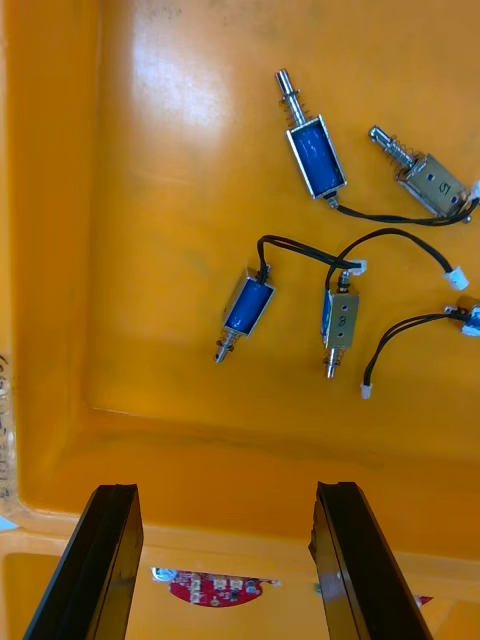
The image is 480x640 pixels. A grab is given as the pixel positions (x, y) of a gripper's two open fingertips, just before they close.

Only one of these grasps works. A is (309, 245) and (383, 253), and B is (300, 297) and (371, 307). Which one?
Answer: B

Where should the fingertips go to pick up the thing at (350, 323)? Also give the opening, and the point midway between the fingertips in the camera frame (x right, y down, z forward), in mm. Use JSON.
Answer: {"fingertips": [[299, 314], [369, 318]], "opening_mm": 36, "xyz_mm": [54, 3, 202]}

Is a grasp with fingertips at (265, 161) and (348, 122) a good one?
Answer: Yes

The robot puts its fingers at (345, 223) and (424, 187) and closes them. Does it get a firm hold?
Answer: No

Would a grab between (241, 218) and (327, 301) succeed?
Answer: No

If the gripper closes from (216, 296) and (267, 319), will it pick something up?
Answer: Yes

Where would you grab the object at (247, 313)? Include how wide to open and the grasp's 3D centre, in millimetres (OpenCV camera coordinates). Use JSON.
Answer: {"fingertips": [[207, 294], [275, 324]], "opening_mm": 39, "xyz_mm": [6, 0, 200]}

